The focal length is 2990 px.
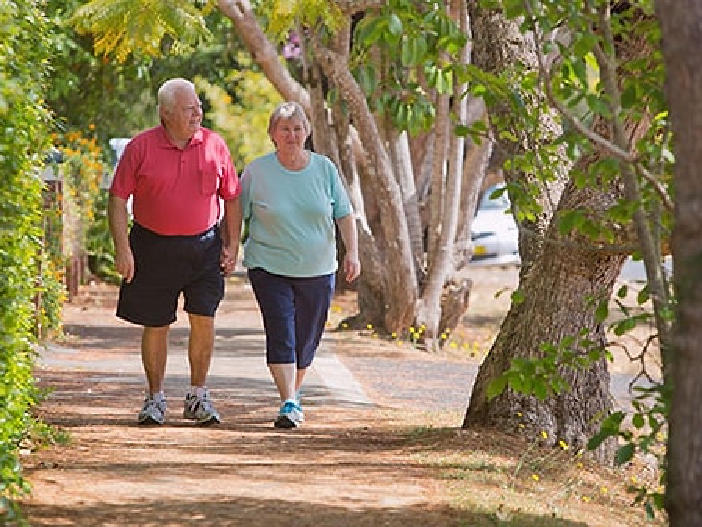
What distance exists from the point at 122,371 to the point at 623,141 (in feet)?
35.4

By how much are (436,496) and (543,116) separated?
475 cm

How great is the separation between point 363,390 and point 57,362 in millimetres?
2666

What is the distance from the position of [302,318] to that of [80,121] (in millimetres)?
23221

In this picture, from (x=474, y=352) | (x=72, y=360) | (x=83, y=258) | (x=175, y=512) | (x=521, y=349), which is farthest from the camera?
(x=83, y=258)

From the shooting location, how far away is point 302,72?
3342cm

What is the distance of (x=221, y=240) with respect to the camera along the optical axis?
17.1 meters

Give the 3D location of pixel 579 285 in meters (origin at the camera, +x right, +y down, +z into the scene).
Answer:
(1.22, 0.12, 16.03)

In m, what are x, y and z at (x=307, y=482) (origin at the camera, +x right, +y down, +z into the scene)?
(-0.20, 0.98, 13.46)

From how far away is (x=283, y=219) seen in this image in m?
16.9

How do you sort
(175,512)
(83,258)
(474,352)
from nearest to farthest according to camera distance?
(175,512)
(474,352)
(83,258)

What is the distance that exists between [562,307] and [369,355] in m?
10.4

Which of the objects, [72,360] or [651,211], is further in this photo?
[72,360]

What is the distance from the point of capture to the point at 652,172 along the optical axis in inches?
453

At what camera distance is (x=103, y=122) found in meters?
41.4

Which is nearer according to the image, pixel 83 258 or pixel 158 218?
pixel 158 218

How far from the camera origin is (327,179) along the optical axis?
56.1 ft

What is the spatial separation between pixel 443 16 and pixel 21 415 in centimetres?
256

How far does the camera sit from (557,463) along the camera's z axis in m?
15.5

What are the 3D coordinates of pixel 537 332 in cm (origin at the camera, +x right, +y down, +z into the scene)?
(100, 37, 1608)

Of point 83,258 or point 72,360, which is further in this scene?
point 83,258

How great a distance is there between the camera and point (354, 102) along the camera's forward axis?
27.9 metres

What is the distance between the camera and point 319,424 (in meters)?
17.5
